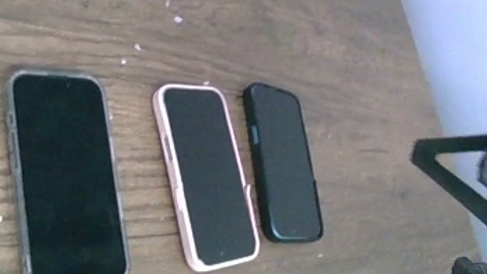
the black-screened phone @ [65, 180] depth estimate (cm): 37.2
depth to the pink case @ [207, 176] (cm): 45.1
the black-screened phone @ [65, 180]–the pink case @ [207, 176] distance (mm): 127
